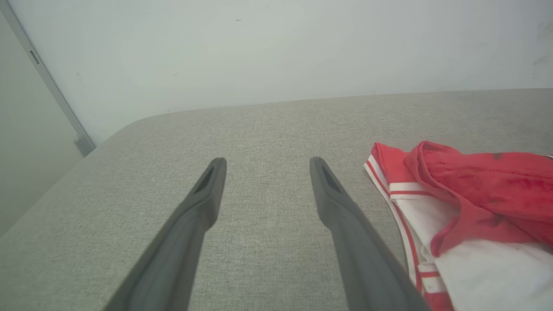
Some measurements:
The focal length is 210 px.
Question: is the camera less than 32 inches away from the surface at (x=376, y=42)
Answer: Yes

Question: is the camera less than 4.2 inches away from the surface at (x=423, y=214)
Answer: No

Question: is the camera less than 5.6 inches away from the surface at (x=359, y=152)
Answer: No

